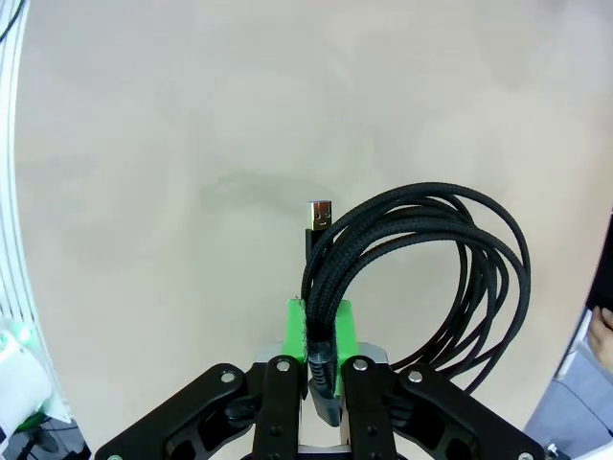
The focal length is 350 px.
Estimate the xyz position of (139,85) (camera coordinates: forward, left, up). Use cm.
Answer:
(22.4, 12.7, 11.5)

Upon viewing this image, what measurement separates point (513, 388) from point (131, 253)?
427mm

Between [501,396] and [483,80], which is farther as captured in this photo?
[501,396]

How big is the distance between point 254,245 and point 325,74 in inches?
5.46

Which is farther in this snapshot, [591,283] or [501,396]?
[501,396]

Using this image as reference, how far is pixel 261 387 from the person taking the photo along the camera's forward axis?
0.097 meters

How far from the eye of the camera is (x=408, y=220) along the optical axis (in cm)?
13.4

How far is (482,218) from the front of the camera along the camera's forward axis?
0.265 metres

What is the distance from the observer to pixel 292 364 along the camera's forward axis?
10.2 cm

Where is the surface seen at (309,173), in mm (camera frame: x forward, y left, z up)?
(250, -2, 47)

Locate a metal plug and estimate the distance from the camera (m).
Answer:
(318, 214), 0.147 m

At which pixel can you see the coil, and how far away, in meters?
[431, 260], 0.274 meters

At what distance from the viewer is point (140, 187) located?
0.812 ft

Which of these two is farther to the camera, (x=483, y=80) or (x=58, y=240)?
(x=58, y=240)

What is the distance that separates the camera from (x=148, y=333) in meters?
0.288

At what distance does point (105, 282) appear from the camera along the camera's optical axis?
27.1 cm

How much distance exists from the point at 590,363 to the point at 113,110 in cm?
240.8

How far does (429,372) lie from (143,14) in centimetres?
29.1

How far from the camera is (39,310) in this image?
279mm
